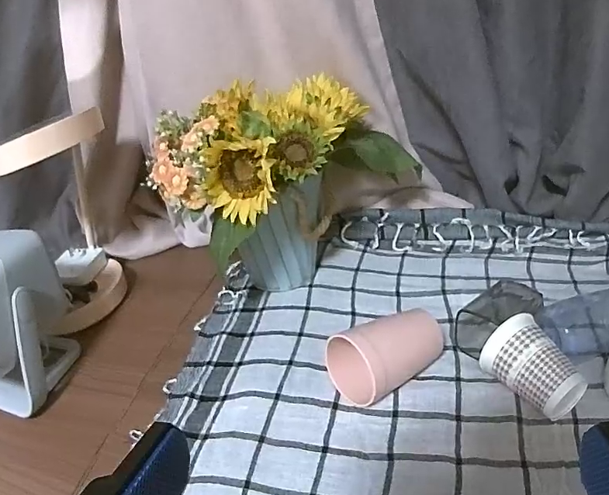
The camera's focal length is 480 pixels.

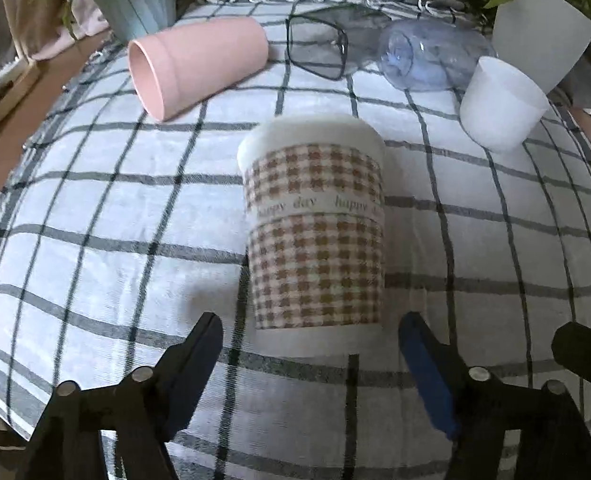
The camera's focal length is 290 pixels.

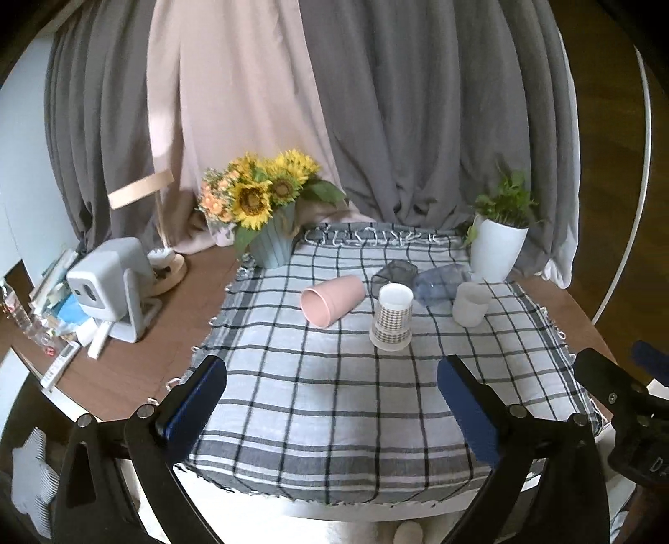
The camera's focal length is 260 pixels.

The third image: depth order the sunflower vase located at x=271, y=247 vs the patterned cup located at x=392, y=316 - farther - the sunflower vase
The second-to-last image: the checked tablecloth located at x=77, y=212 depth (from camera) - 171 millimetres
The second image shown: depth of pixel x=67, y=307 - 141 millimetres
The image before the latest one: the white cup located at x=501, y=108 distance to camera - 157 millimetres
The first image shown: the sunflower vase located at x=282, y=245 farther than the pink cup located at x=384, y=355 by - 189 millimetres
